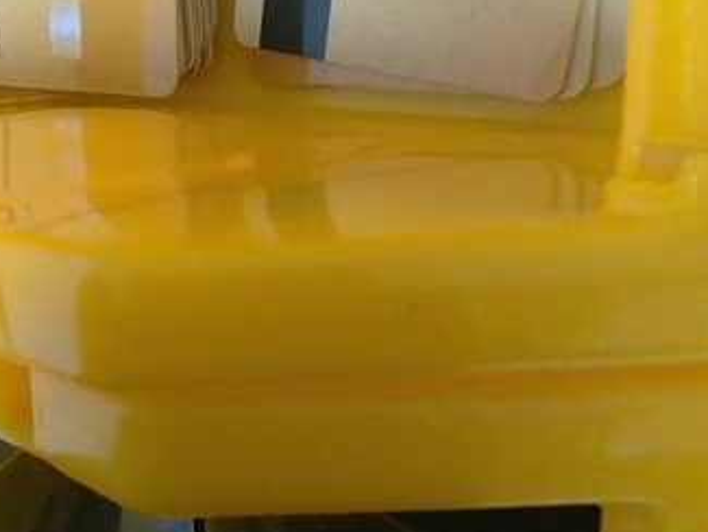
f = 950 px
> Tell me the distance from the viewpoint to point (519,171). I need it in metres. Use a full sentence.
The camera depth at point (519,171) is 0.105 m.
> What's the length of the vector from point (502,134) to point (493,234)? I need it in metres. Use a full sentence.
Point (502,134) and point (493,234) sit about 0.049 m from each other.
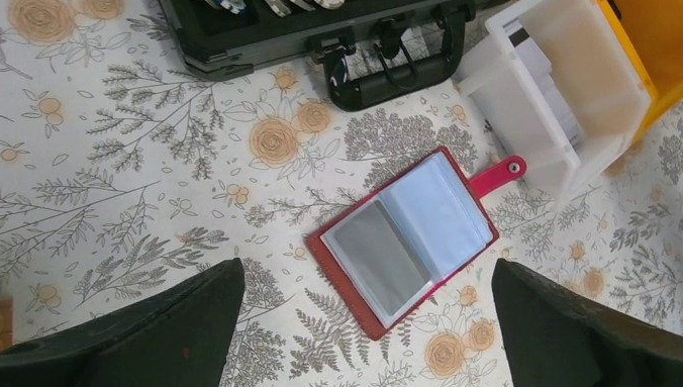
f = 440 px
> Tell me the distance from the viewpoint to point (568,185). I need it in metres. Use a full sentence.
The camera depth at point (568,185) is 0.370 m.
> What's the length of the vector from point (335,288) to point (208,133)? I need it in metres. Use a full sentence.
Point (335,288) and point (208,133) sit about 0.160 m from each other.
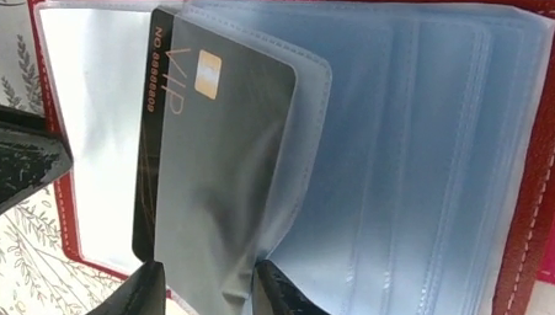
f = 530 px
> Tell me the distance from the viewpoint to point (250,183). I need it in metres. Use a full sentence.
The camera depth at point (250,183) is 0.137 m.
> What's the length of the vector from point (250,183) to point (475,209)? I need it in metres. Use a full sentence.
Point (250,183) and point (475,209) sit about 0.053 m from each other.
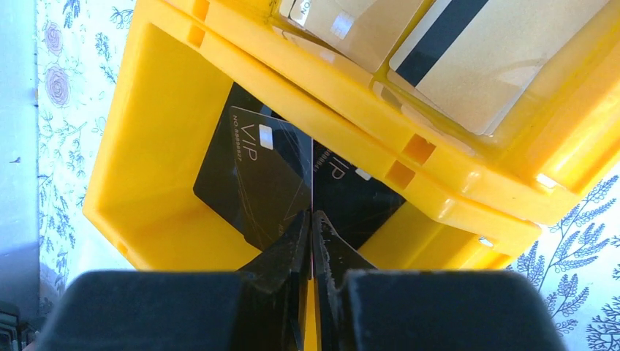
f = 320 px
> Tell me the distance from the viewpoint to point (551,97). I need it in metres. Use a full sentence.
The camera depth at point (551,97) is 0.130 m.
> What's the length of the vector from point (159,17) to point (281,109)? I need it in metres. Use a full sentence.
Point (159,17) and point (281,109) sit about 0.064 m from each other.
